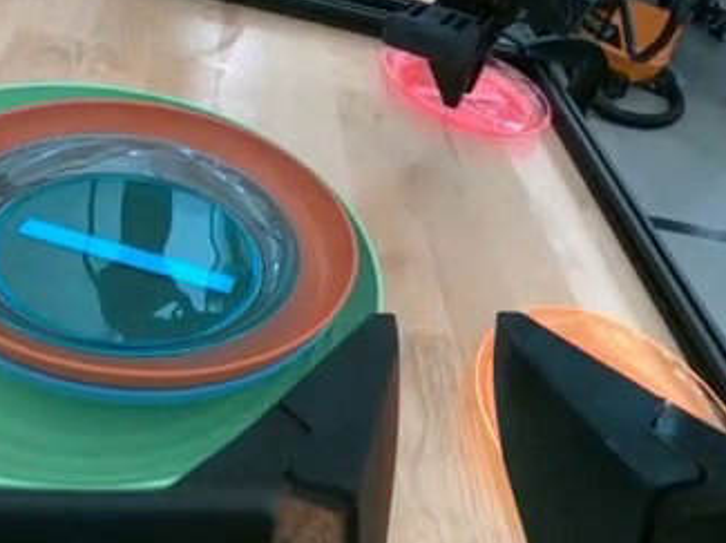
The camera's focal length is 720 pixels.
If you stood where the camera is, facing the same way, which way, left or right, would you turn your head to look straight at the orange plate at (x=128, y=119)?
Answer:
Left.
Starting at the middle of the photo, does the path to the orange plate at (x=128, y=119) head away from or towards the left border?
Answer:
Towards.
